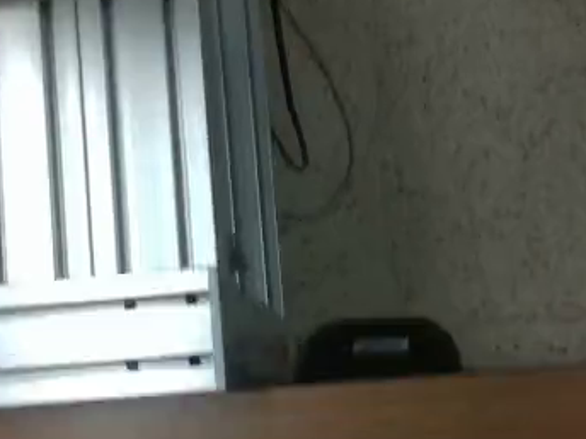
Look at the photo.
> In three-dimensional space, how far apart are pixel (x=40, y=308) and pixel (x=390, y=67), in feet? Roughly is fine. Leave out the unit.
3
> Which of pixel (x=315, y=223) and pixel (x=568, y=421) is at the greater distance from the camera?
pixel (x=315, y=223)
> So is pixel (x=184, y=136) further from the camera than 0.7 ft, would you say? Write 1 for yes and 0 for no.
1
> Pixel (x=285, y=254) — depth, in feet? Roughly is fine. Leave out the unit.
4
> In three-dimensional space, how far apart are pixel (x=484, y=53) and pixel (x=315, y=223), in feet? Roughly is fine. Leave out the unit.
1
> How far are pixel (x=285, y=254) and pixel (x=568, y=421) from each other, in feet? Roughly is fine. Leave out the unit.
2
